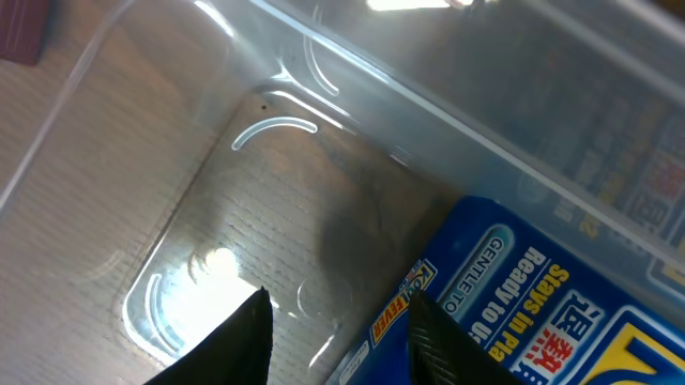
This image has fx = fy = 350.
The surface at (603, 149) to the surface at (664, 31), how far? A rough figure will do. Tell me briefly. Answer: 5 cm or so.
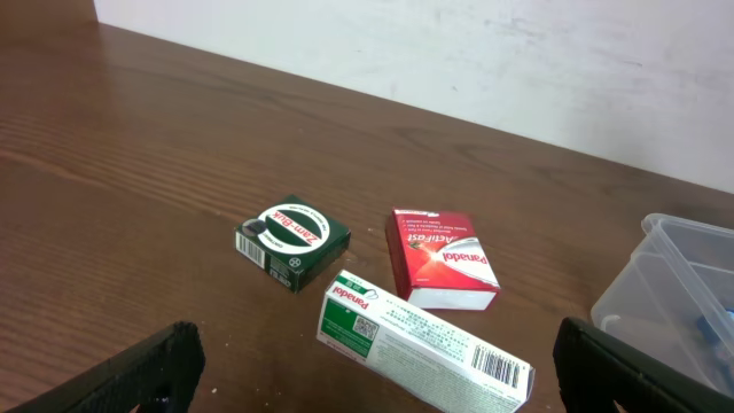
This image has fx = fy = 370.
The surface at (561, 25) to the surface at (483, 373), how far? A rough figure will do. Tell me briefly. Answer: 47 cm or so.
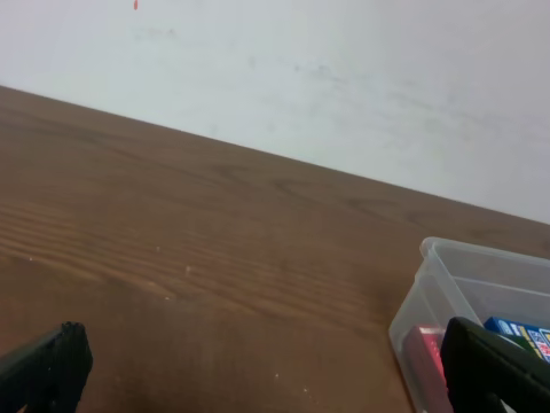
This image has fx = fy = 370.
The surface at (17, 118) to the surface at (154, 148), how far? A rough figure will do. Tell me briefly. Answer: 19 cm or so.
